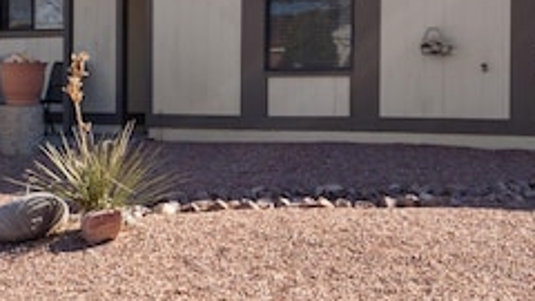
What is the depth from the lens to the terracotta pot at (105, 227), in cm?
503.5
